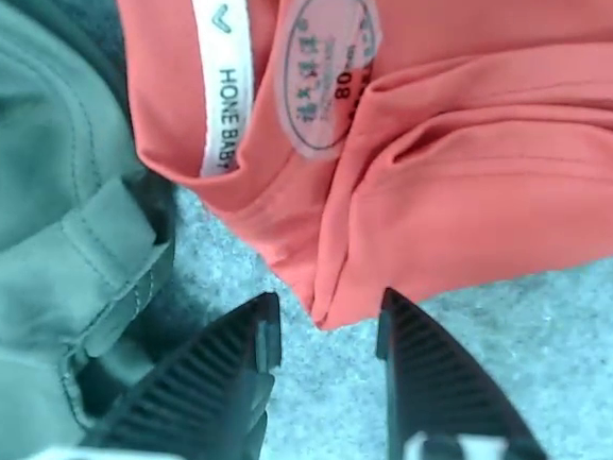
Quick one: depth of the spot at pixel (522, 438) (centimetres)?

Roughly 7.8 centimetres.

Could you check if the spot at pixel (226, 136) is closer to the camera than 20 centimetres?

Yes

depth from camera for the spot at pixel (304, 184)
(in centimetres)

12.0 centimetres, roughly.

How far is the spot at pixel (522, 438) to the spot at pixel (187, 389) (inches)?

The distance is about 2.4 inches.

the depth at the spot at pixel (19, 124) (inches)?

Around 4.7 inches.

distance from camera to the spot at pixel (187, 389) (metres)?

About 0.093 metres.

